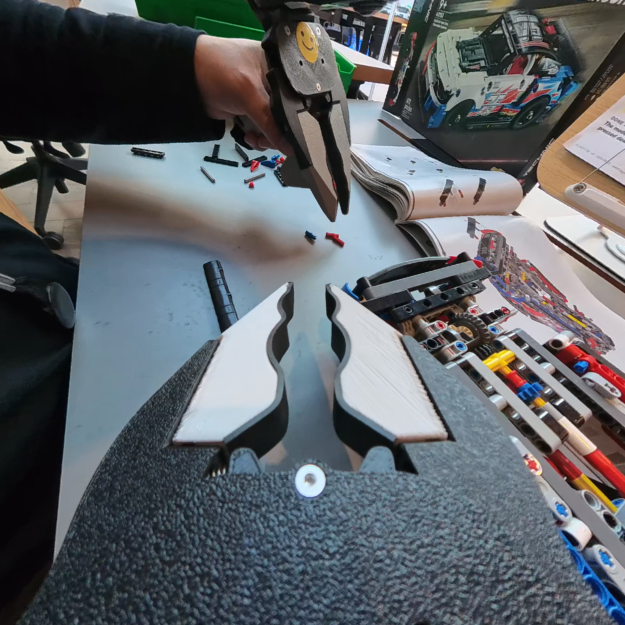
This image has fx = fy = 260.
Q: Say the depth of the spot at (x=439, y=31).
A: 541 mm.
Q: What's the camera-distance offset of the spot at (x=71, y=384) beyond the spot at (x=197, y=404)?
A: 93 mm.
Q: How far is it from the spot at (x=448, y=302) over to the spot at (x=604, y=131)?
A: 391 mm.
